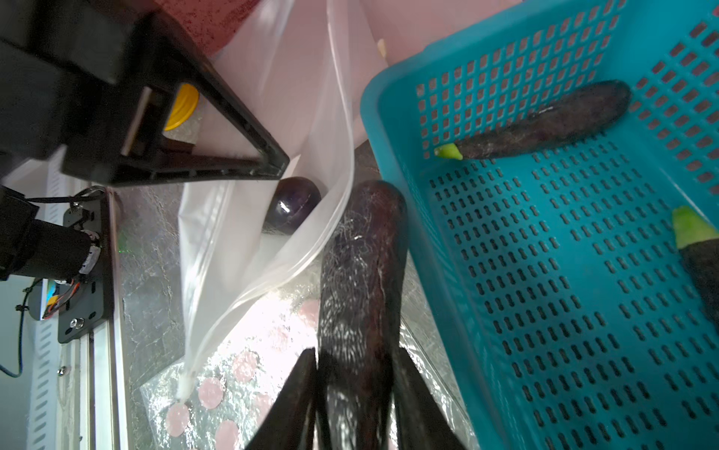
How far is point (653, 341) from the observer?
184 millimetres

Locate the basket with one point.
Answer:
(389, 128)

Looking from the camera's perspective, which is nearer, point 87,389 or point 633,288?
point 633,288

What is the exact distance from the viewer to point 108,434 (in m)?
0.265

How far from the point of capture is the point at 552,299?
208 millimetres

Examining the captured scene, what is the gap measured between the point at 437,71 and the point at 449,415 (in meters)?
0.254

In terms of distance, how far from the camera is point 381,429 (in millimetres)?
74

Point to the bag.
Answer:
(296, 77)

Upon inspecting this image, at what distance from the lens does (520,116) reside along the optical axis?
0.814 feet

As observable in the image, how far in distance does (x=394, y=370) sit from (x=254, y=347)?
0.734ft

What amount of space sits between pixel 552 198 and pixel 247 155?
0.261m

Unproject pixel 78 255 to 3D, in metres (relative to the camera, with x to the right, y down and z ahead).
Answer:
(-0.355, 0.043, 0.322)

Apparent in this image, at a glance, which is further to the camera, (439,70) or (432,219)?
(432,219)

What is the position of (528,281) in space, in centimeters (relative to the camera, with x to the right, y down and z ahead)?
(14.9, 4.9, 21.6)

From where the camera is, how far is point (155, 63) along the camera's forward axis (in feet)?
0.300

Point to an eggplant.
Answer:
[362, 252]

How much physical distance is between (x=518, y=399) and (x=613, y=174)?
0.661ft

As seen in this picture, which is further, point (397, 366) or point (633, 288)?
point (633, 288)

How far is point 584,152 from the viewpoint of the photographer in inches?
9.44

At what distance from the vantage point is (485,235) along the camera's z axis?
23.7 centimetres
